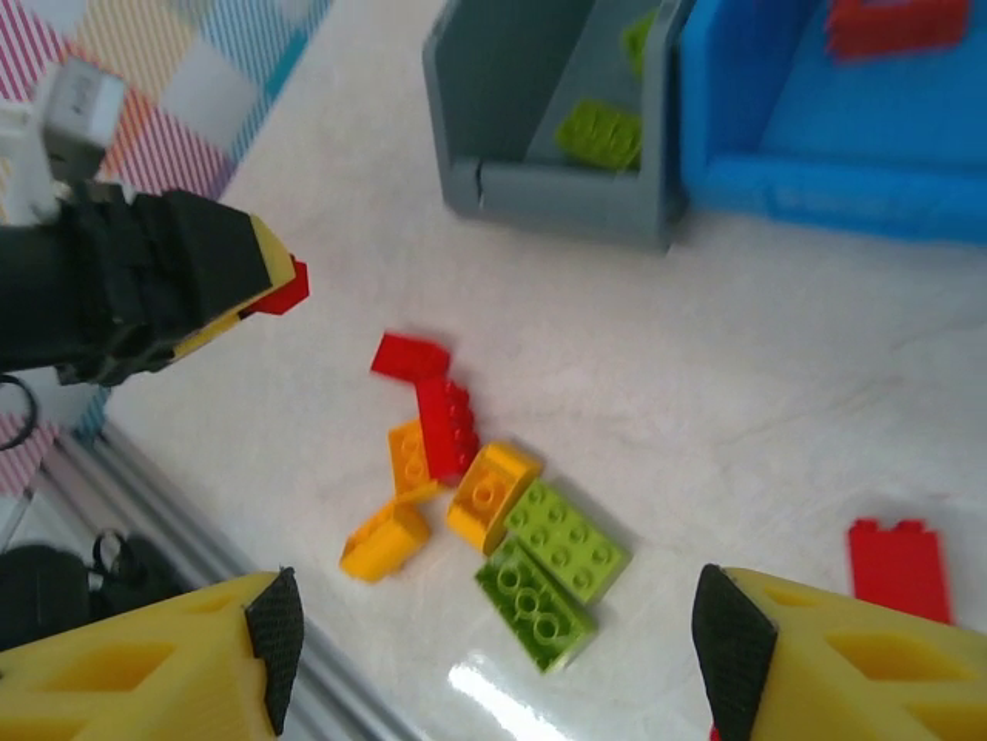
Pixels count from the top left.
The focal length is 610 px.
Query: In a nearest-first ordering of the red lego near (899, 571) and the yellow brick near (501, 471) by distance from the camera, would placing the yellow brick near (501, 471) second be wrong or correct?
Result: Correct
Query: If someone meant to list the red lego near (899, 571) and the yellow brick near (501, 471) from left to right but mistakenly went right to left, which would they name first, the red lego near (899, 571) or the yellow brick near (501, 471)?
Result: The red lego
